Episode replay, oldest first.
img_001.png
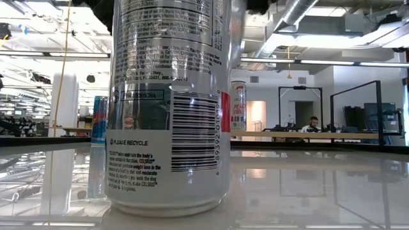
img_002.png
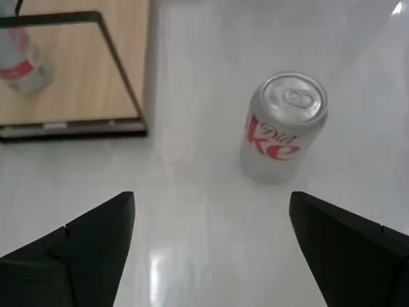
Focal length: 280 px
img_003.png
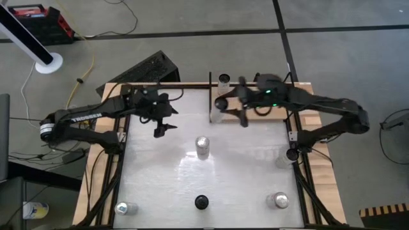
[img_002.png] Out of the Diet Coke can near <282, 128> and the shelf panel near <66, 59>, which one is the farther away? It would be the shelf panel.
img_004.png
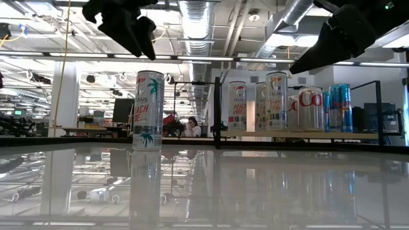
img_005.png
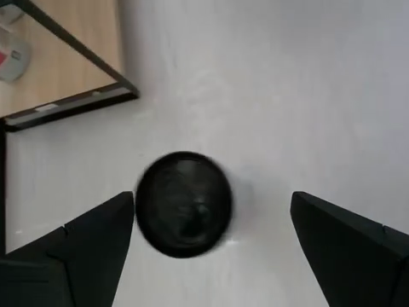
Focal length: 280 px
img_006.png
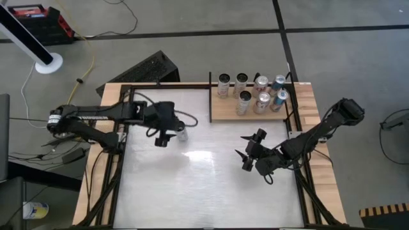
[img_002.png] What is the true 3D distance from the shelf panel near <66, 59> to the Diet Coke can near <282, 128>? Somewhere around 11.7 in.
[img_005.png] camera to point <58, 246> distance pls Close to 2.4 in.
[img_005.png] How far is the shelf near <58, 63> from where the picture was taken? It's about 12.4 in away.
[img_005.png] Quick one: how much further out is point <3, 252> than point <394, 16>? 2.0 in, approximately.
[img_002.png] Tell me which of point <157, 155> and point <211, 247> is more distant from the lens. Point <157, 155> is the farther one.
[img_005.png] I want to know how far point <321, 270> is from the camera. I'd say 3.5 in.
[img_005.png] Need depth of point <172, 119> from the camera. That's 12.7 in.
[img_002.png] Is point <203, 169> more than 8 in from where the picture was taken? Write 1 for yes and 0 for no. 1
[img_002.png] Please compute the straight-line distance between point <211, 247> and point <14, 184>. About 10.1 in apart.
